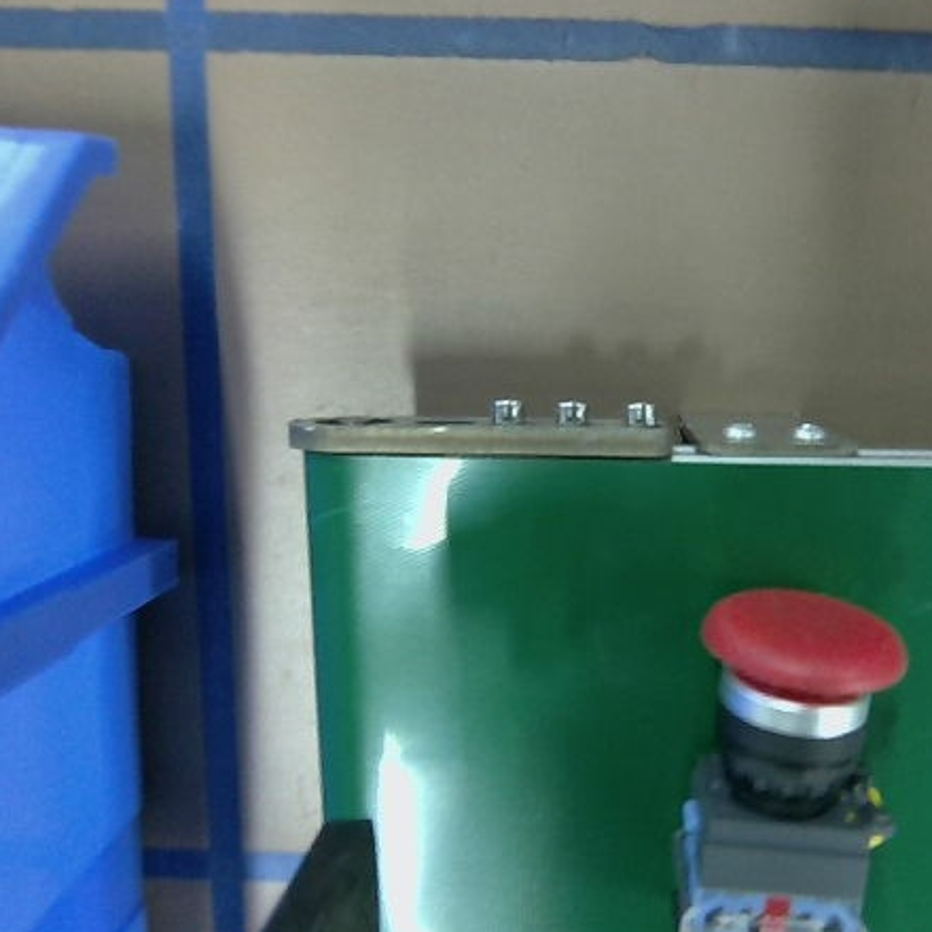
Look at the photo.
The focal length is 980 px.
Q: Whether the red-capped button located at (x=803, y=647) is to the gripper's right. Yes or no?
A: Yes
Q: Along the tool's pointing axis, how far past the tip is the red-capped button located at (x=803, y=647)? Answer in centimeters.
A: 5.5 centimeters
